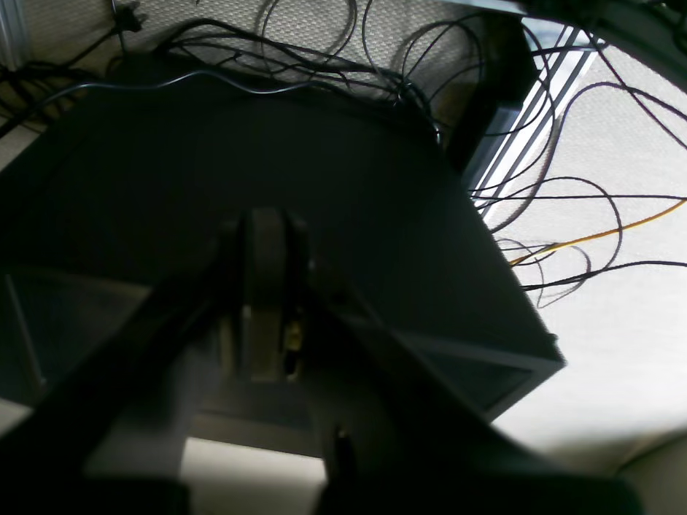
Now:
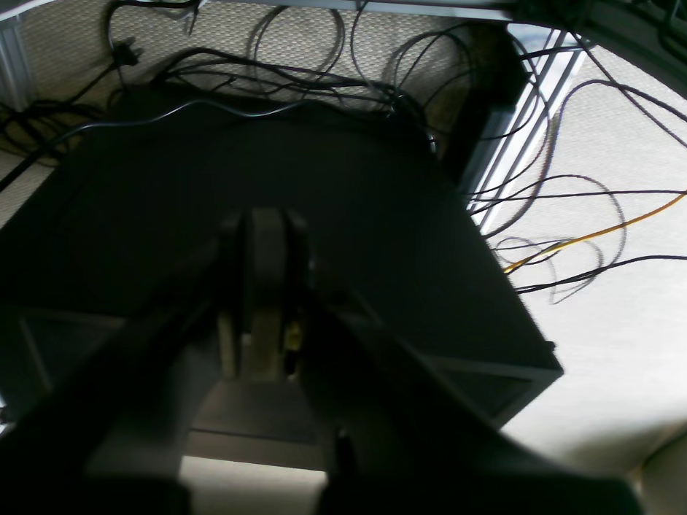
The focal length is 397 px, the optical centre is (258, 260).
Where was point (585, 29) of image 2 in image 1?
[599, 28]
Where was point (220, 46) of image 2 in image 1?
[228, 18]
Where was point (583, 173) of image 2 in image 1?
[582, 176]
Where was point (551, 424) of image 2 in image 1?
[526, 428]
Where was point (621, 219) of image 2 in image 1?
[618, 223]
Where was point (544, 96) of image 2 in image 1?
[551, 95]
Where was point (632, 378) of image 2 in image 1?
[608, 385]
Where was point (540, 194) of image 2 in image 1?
[538, 195]
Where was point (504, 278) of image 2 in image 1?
[506, 269]
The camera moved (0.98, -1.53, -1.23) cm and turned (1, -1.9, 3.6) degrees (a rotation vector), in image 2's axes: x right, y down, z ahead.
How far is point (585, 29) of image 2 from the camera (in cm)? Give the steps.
Same point in image 1: (599, 28)
Lens distortion: small
Corrected for the turn = (599, 28) rotated by (-1, 1.9, -3.6) degrees = (603, 9)
Disparity in y = 9 - 29 = -20 px
Pixels from centre = 9 - 260 = -251 px
Depth = (focal length * move down - pixels from centre * move ahead) / disparity = (397 * (-1.53) - (-251) * (-1.23)) / (-20) = (-607.41 - 308.73) / (-20) = -916.14 / (-20) = 45.8 cm
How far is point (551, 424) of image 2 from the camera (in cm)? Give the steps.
Same point in image 1: (526, 428)
Lens distortion: small
Corrected for the turn = (526, 428) rotated by (-1, 1.9, -3.6) degrees = (558, 422)
Disparity in x = 558 - 551 = 7 px, too small to triangulate
Depth ≈ 113.4 cm
